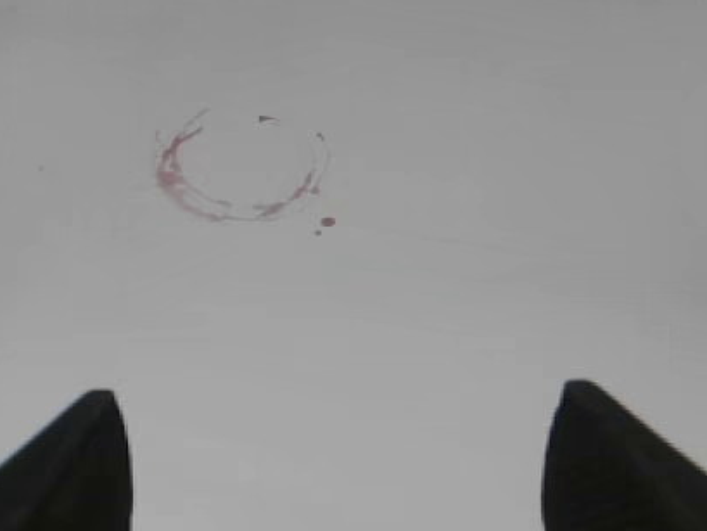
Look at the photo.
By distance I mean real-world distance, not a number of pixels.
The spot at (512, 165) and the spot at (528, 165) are 0.009 m apart.
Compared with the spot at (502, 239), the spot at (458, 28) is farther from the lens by 0.112 m.
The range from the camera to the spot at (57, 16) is 0.519 m.
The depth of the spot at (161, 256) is 0.407 m.
